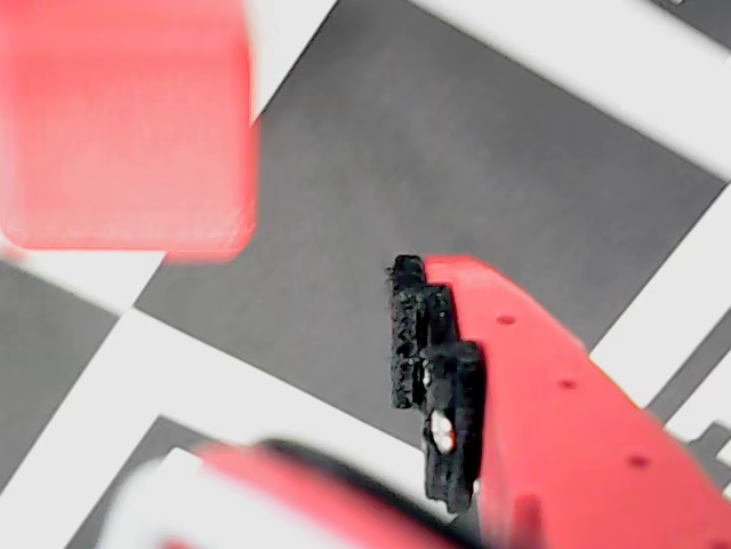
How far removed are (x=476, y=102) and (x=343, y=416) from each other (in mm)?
52

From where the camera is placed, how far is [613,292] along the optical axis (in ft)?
0.38

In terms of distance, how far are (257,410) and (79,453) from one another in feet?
0.10

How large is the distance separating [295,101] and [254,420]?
0.05m

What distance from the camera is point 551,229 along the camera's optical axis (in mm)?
111

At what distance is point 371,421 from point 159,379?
0.109 feet

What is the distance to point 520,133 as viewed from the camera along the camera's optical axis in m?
0.10

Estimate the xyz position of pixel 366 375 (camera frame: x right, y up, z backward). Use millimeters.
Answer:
(-4, -16, -115)

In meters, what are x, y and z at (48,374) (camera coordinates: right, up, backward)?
(-0.051, -0.016, -0.109)

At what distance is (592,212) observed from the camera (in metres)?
0.11

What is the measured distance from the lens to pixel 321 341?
11.2 centimetres

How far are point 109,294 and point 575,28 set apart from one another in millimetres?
75

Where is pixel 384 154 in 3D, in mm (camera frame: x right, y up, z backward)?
(-1, 16, -104)

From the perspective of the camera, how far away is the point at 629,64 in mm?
103

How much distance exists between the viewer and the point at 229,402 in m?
0.11

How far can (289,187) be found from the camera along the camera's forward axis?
4.09 inches

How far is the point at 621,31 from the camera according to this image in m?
0.10
